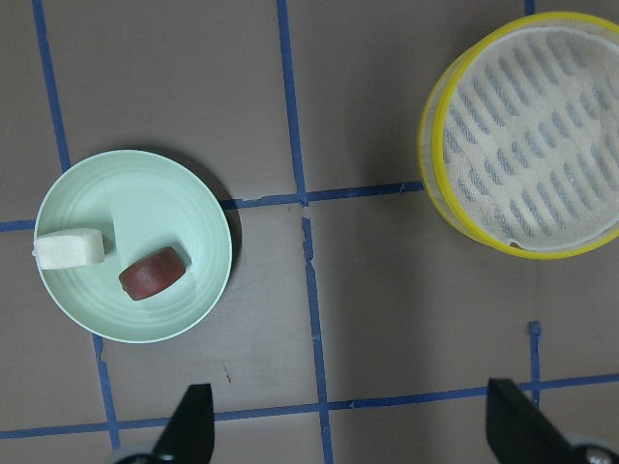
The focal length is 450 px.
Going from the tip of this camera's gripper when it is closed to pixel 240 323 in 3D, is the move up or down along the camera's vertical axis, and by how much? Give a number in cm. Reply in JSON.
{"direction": "down", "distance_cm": 4.1}

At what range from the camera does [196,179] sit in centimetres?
44.5

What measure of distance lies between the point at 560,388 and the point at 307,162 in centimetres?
38.3

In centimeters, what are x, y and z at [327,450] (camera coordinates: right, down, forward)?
(1.8, 25.1, 51.8)

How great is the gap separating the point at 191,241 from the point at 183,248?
1.2 cm

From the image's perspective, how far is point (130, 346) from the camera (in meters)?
0.498

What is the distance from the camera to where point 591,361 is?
0.504 meters

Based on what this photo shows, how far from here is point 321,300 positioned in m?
0.491

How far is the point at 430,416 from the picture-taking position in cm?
51.3

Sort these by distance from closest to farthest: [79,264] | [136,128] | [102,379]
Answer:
1. [79,264]
2. [136,128]
3. [102,379]

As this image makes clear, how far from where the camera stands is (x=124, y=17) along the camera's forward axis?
1.463 ft

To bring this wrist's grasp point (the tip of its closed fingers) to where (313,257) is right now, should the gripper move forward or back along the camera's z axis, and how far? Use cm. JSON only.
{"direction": "forward", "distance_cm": 32.4}

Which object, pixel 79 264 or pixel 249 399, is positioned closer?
pixel 79 264

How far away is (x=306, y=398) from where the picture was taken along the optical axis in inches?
20.03

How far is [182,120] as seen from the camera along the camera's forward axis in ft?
1.514

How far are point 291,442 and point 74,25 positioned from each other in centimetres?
50.2

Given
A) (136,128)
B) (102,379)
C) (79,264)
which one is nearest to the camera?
(79,264)

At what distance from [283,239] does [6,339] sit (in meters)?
0.328

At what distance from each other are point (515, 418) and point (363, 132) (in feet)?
1.222

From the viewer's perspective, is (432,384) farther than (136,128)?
Yes

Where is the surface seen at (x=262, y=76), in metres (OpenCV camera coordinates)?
(-0.050, -0.159, 0.455)

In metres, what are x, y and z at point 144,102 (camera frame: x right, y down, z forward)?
(-0.171, -0.134, 0.459)

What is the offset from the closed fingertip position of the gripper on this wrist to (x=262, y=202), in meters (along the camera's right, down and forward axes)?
(-0.065, -0.091, 0.314)

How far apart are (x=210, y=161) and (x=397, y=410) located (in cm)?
34.6

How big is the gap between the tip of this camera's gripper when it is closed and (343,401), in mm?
375

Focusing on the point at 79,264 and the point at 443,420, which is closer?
the point at 79,264

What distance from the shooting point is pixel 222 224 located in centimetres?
45.9
